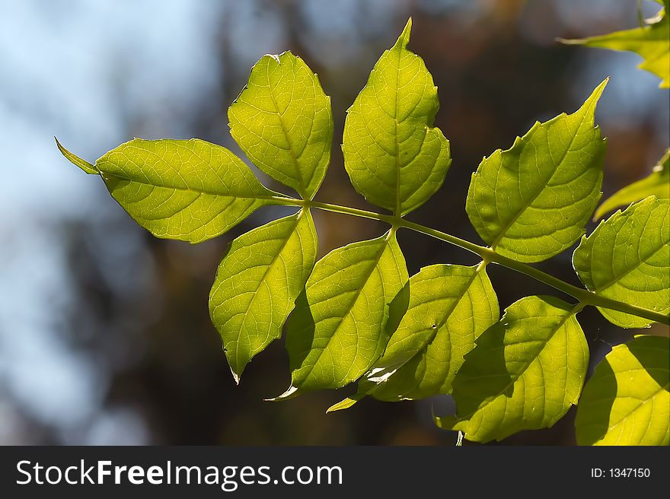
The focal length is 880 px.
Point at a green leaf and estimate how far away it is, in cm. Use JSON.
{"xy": [397, 133], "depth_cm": 26.3}
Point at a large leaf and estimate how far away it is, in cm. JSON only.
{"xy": [182, 187], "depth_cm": 26.5}
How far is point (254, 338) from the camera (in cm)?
25.7
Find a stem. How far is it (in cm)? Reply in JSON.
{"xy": [493, 259], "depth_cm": 26.3}
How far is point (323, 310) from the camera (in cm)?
26.1
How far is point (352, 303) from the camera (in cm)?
26.3
